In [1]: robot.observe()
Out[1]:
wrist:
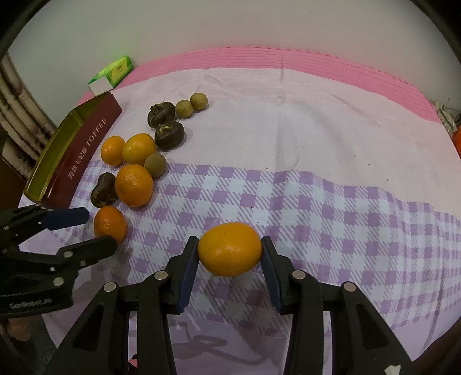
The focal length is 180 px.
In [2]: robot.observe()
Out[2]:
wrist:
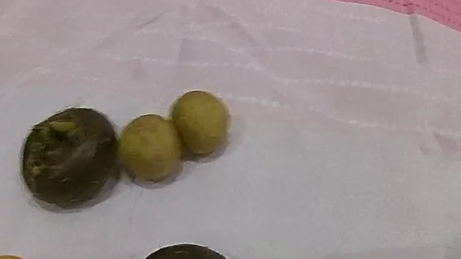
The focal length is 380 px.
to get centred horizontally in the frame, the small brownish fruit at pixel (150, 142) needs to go right.
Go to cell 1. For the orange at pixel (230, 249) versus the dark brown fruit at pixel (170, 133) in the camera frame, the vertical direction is down.
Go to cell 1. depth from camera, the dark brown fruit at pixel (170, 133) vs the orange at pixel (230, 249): farther
